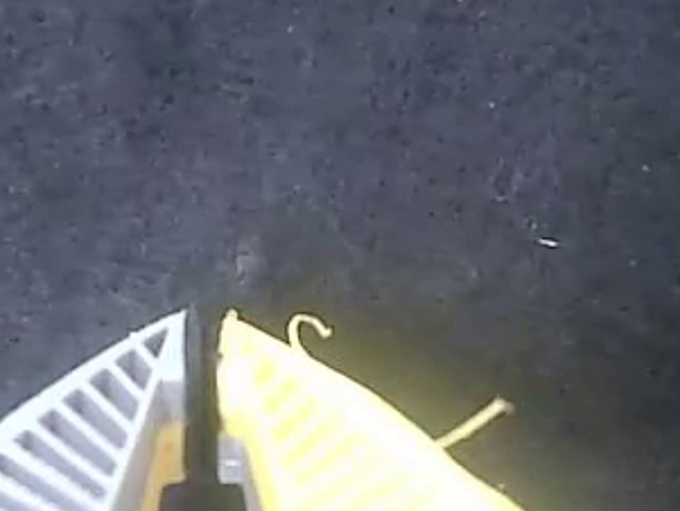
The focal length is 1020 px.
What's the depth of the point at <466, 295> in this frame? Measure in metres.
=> 0.136
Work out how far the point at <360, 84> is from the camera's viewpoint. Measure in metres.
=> 0.133
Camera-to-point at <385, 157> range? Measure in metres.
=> 0.134
